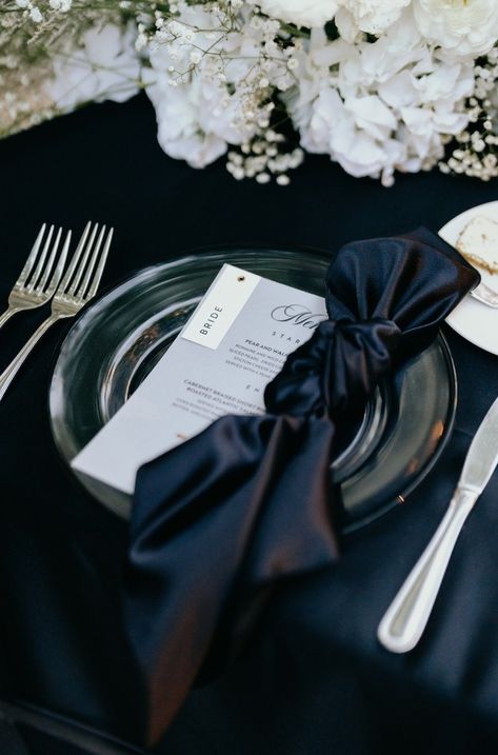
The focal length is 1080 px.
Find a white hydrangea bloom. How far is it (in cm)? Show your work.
Location: (381, 103)
Edge pixels: (293, 112), (472, 91)
Size in the image = √((472 − 293)² + (112 − 91)²) = 180 px
Physical size ≈ 17.0 cm
Depth = focal length × physical size / size in the image = 1080 × 17.0 / 180 = 102.0 cm
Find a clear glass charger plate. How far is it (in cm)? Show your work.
Location: (160, 318)
Edge pixels: (68, 334), (447, 429)
Size in the image = √((447 − 68)² + (429 − 334)²) = 391 px
Physical size ≈ 30.9 cm
Depth = focal length × physical size / size in the image = 1080 × 30.9 / 391 = 85.4 cm
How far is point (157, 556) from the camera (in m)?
0.748
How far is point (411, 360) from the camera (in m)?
0.860
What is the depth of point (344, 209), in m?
1.065
